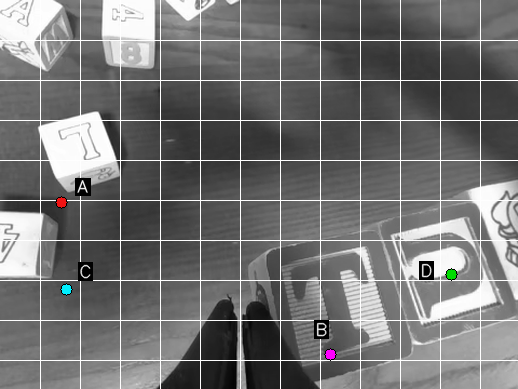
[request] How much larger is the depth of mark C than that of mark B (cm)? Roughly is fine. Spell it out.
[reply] Ten centimetres.
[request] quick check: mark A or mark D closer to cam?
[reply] Mark D.
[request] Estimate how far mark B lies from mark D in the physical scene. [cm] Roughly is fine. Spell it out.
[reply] Four centimetres.
